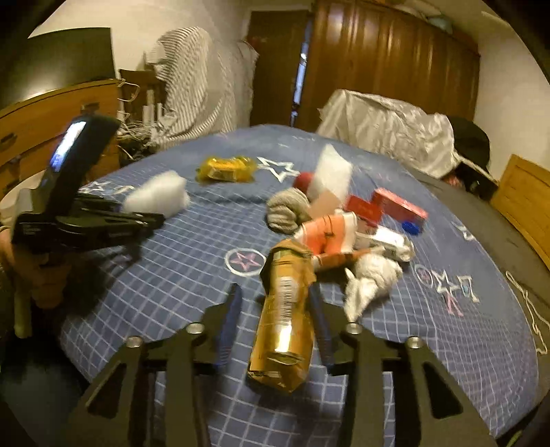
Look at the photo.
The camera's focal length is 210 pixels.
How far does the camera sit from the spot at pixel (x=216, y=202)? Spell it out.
twenty-nine centimetres

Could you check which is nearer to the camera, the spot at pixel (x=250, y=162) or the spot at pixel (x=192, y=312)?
the spot at pixel (x=192, y=312)

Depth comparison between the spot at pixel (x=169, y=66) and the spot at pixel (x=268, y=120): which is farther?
the spot at pixel (x=268, y=120)

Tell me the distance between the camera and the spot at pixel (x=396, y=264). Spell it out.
eighteen centimetres

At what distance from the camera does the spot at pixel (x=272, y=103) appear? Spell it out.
two hundred twenty centimetres

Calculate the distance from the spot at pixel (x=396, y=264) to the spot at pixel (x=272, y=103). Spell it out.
two hundred fifty-nine centimetres

